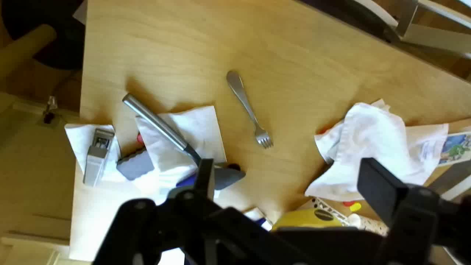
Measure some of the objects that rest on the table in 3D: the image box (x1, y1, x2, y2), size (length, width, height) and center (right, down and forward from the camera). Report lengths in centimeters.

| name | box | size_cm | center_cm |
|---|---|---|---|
| silver fork | [226, 70, 273, 149] | [19.8, 2.8, 1.7] | [3.2, -3.9, 55.7] |

